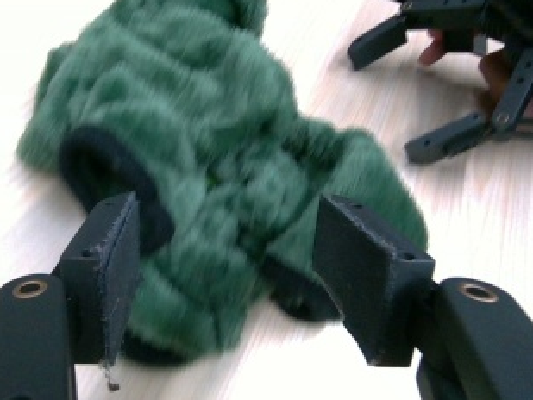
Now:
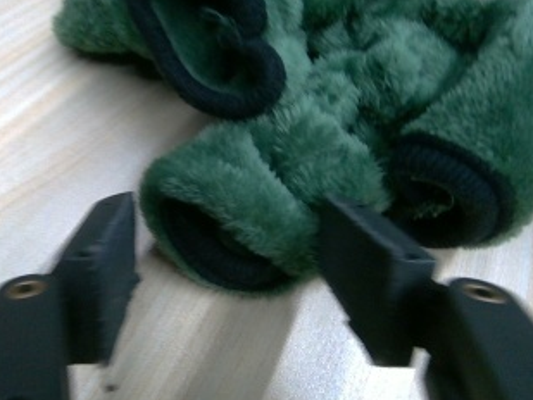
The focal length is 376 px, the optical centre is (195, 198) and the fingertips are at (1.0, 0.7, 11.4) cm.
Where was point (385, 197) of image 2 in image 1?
[267, 287]
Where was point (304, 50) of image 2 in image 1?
[201, 184]
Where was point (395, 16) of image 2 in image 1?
[268, 154]
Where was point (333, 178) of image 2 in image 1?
[217, 287]
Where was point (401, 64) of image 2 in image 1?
[263, 203]
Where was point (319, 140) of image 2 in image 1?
[204, 263]
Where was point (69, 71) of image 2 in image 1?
[32, 181]
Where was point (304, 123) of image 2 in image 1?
[191, 252]
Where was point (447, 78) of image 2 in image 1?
[301, 203]
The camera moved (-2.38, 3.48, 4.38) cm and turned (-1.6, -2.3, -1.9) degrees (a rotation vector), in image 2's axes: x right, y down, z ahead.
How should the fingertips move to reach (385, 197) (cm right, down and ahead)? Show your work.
Match in image 1: (267, 287)
Lens distortion: small
Corrected for the turn = (267, 287) rotated by (1.6, 2.3, 1.9) degrees = (279, 279)
Parallax in x = 279 - 385 = -106 px
Pixels from centre = 279 - 195 = 84 px
Depth = (focal length * move right - pixels from centre * move ahead) / parallax = (376 * (-2.38) - 84 * 4.38) / (-106) = (-894.88 - 367.92) / (-106) = -1262.8 / (-106) = 11.9 cm
Right of the camera = (x - centre x) * depth / focal length = (385 - 195) * 11.9 / 376 = 6.0 cm
Down from the camera = (y - centre y) * depth / focal length = (197 - 198) * 11.9 / 376 = 0.0 cm
Offset = (right, down, depth) - fingertips = (6.0, 0.0, 11.9) - (1.0, 0.7, 11.4) = (5.0, -0.7, 0.5) cm
Between the fingers? no
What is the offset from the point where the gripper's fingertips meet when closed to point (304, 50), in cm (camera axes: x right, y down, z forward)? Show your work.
Match in image 1: (201, 184)
Lens distortion: small
Corrected for the turn = (201, 184) rotated by (1.6, 2.3, 1.9) degrees = (217, 174)
Parallax in y = 174 - 50 = 124 px
Pixels from centre = 174 - 198 = -24 px
Depth = (focal length * move down - pixels from centre * move ahead) / parallax = (376 * 3.48 - (-24) * 4.38) / 124 = (1308.48 - (-105.12)) / 124 = 1413.6 / 124 = 11.4 cm
Right of the camera = (x - centre x) * depth / focal length = (304 - 195) * 11.4 / 376 = 3.3 cm
Down from the camera = (y - centre y) * depth / focal length = (50 - 198) * 11.4 / 376 = -4.5 cm
Offset = (right, down, depth) - fingertips = (3.3, -4.5, 11.4) - (1.0, 0.7, 11.4) = (2.3, -5.2, 0.0) cm
Between the fingers? no
